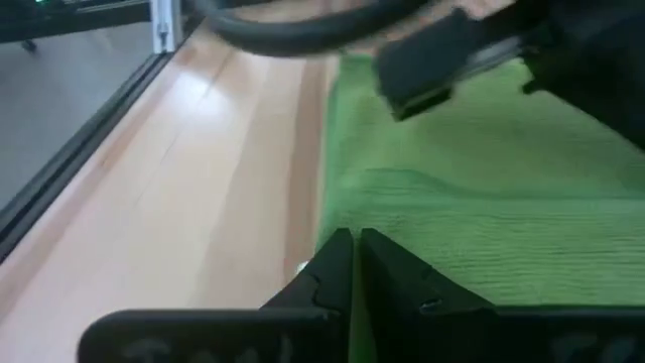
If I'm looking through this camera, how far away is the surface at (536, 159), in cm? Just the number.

14.0

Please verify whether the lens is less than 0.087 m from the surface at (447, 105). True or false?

False

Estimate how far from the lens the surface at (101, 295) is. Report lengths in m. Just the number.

0.125

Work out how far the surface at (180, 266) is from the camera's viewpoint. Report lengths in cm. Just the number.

12.9

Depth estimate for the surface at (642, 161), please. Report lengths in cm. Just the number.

13.2

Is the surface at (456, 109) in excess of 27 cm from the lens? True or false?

False

